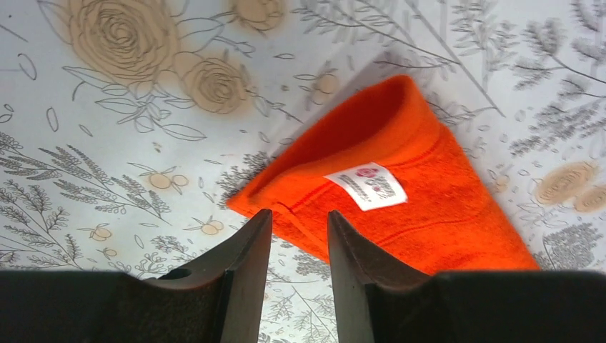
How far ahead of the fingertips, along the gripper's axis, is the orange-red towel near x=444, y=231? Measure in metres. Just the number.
0.029
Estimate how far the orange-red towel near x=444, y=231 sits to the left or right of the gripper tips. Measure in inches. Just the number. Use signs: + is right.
+4.1
